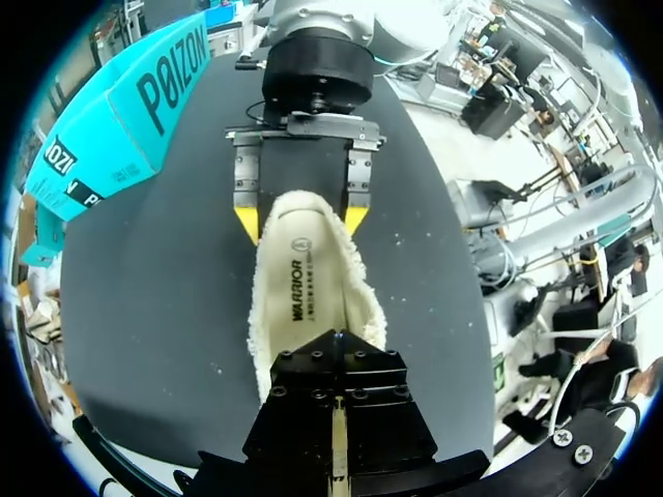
[request] Depth estimate for the shoe at (312,281), please. Answer in centimeters. Leave out the unit.
[reply] 17.4
[request] Measure the straight-line distance from the spot at pixel (478,363) to the shoe at (312,281). Answer in centimeters. Leave out the unit.
[reply] 24.4
[request] Tell me the distance from the viewpoint to the spot at pixel (165,309). Answer in centimeters. Leave out the unit.
[reply] 17.2
[request] What is the depth value of the spot at pixel (478,363)? Answer in centimeters. Leave out the unit.
[reply] 21.9
[request] Which of these is closer to the viewer: the spot at pixel (420,272) or the spot at pixel (316,89)?
[reply] spot at pixel (316,89)
